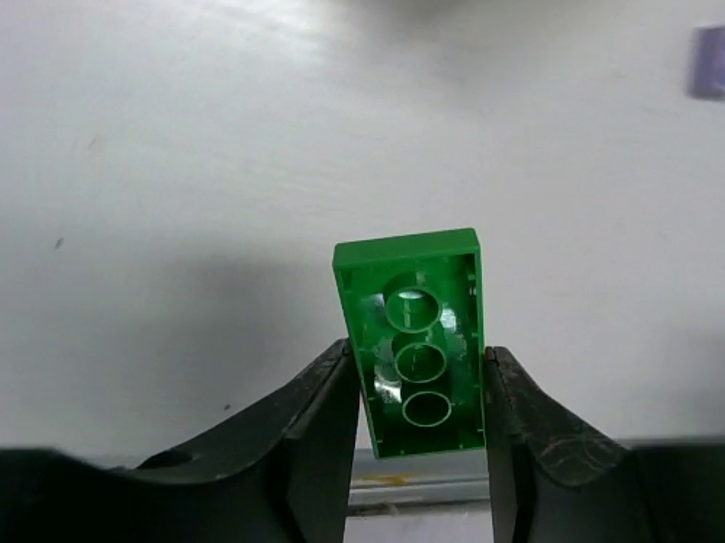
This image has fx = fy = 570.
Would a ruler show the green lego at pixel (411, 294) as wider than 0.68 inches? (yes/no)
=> Yes
